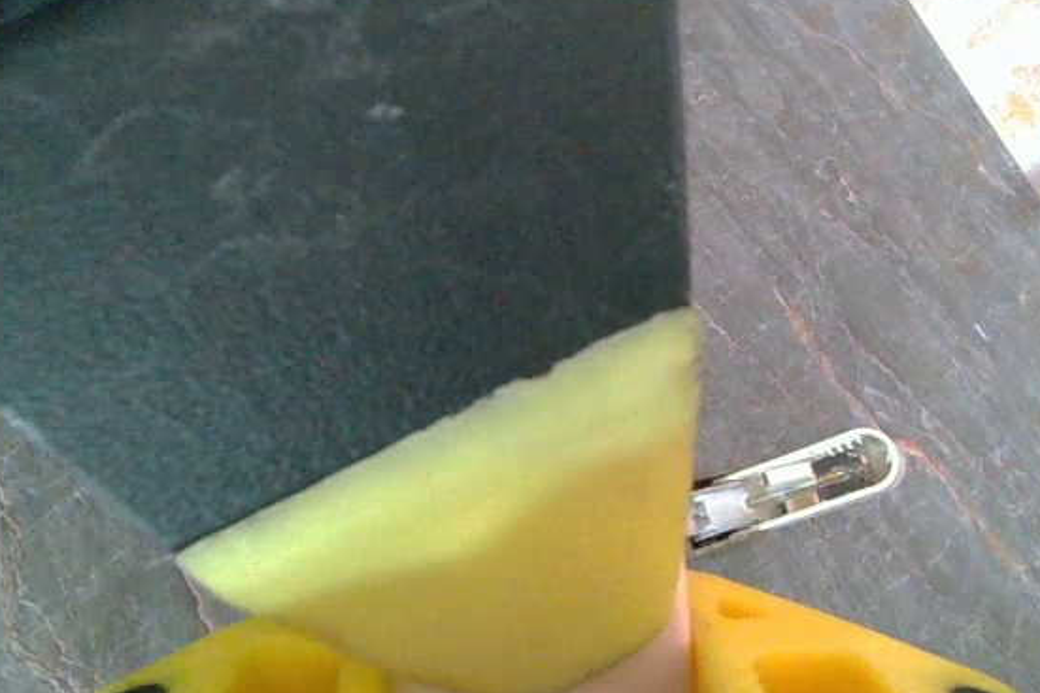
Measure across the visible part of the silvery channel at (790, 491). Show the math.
True size: about 2.2 cm
Opposite edges: (779, 458), (800, 519)
Size in pixels = sqrt((800 - 779)^2 + (519 - 458)^2) = 65 px
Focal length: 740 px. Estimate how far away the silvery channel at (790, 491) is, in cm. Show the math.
Depth = focal length * true size / size in pixels = 740 * 2.2 / 65 = 25.0 cm
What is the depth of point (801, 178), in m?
0.433
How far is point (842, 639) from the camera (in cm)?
7.2
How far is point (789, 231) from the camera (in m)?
0.403
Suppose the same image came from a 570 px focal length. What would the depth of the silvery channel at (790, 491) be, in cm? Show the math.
Depth = focal length * true size / size in pixels = 570 * 2.2 / 65 = 19.3 cm
